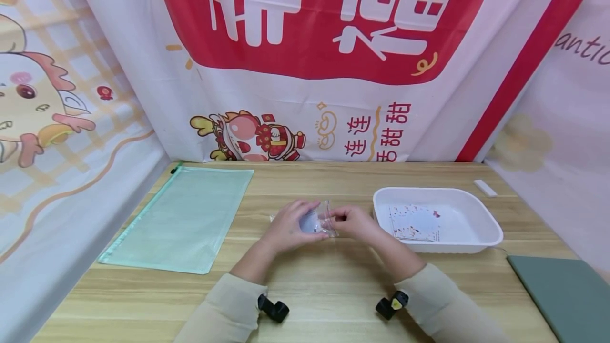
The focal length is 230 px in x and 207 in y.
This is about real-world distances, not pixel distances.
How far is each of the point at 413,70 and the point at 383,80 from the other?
0.074m

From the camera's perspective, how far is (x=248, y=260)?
395 mm

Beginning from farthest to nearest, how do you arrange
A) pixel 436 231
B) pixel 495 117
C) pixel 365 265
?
pixel 495 117
pixel 436 231
pixel 365 265

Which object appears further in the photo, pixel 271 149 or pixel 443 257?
pixel 271 149

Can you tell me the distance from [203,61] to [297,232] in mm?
485

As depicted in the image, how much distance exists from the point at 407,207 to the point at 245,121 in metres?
0.510

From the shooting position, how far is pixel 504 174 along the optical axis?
66.7 centimetres

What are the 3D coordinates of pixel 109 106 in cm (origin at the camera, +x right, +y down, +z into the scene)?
(-47.4, -17.1, 54.4)

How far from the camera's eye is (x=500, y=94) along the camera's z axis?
0.596 m

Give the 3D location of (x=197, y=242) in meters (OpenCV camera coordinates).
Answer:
(-0.246, 0.175, 0.502)

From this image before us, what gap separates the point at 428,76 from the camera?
0.583 metres

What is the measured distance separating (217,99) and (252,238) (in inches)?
16.26

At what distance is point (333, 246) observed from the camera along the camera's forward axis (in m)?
0.504

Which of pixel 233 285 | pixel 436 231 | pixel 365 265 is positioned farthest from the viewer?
pixel 436 231

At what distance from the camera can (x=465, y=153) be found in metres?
0.733

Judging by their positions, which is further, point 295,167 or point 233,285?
point 295,167

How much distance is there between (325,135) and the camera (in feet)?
2.299

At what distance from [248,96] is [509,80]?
2.157ft

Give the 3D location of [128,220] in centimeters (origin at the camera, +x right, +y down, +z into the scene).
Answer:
(-44.3, 13.3, 55.9)

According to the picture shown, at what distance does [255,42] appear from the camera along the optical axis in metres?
0.501

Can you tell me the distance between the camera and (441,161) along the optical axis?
2.492ft

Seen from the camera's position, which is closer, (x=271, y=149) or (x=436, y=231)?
(x=436, y=231)

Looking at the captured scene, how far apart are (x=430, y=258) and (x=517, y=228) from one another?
236mm
